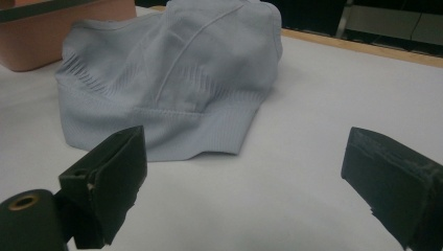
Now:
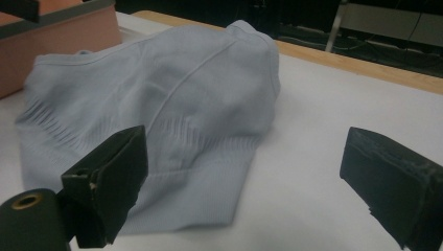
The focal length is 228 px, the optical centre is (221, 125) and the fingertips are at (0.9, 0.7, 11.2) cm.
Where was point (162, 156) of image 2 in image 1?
[179, 98]
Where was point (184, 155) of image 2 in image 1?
[198, 99]
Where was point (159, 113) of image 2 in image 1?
[177, 60]
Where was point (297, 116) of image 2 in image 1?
[298, 82]
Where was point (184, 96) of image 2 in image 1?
[199, 46]
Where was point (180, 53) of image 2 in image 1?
[196, 10]
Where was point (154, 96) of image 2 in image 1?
[174, 45]
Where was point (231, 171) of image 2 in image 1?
[238, 118]
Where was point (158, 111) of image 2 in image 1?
[176, 58]
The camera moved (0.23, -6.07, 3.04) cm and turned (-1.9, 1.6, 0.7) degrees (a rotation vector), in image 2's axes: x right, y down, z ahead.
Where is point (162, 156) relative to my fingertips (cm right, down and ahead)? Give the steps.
Same point in image 1: (179, 98)
Lens distortion: small
With the camera's turn undone = (179, 98) rotated by (1.9, -1.6, -0.7) degrees = (172, 91)
Shift in y = 91 - 156 = -65 px
Pixels from centre = 91 - 125 = -34 px
Depth = (focal length × move down - pixels from centre × move ahead) / shift = (228 × (-6.07) - (-34) × 3.04) / (-65) = (-1383.96 - (-103.36)) / (-65) = -1280.6 / (-65) = 19.7 cm
Right of the camera = (x - centre x) × depth / focal length = (162 - 221) × 19.7 / 228 = -5.1 cm
Down from the camera = (y - centre y) × depth / focal length = (156 - 125) × 19.7 / 228 = 2.7 cm
From the fingertips = (right, down, depth) - fingertips = (-5.1, 2.7, 19.7) - (0.9, 0.7, 11.2) = (-6.0, 2.0, 8.5) cm
Between the fingers? no
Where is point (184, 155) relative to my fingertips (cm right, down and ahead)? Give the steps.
Same point in image 1: (198, 99)
Lens distortion: small
With the camera's turn undone = (198, 99) rotated by (1.9, -1.6, -0.7) degrees = (191, 92)
Shift in y = 92 - 155 = -63 px
Pixels from centre = 92 - 125 = -33 px
Depth = (focal length × move down - pixels from centre × move ahead) / shift = (228 × (-6.07) - (-33) × 3.04) / (-63) = (-1383.96 - (-100.32)) / (-63) = -1283.64 / (-63) = 20.4 cm
Right of the camera = (x - centre x) × depth / focal length = (184 - 221) × 20.4 / 228 = -3.3 cm
Down from the camera = (y - centre y) × depth / focal length = (155 - 125) × 20.4 / 228 = 2.7 cm
From the fingertips = (right, down, depth) - fingertips = (-3.3, 2.7, 20.4) - (0.9, 0.7, 11.2) = (-4.2, 2.0, 9.2) cm
Between the fingers? no
